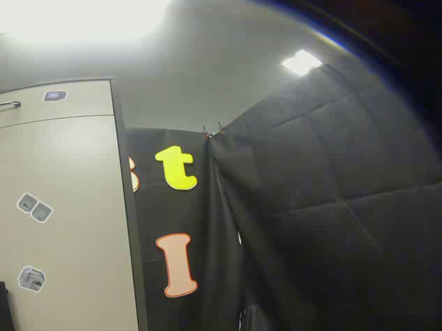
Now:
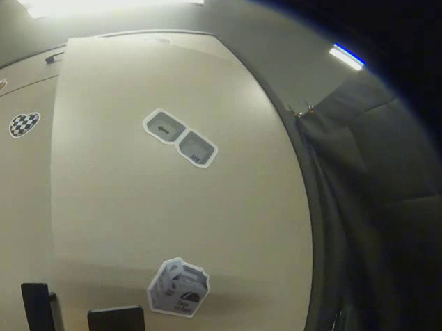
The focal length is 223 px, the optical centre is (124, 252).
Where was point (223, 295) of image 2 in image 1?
[65, 290]
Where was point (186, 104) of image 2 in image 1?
[49, 167]
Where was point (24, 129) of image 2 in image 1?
out of view
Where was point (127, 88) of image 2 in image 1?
[16, 154]
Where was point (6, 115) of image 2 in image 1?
out of view
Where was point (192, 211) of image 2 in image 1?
[43, 240]
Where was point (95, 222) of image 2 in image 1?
out of view
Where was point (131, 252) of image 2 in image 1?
[10, 265]
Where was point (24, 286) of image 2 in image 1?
out of view
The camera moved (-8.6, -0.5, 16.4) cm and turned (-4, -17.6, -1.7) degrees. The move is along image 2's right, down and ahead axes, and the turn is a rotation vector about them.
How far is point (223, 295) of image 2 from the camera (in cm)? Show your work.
In image 1: (65, 290)
Lens distortion: too large to triangulate
Estimated depth ≈ 20.5 cm
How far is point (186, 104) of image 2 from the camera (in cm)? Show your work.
In image 1: (49, 167)
Lens distortion: too large to triangulate
Estimated depth ≈ 19.4 cm
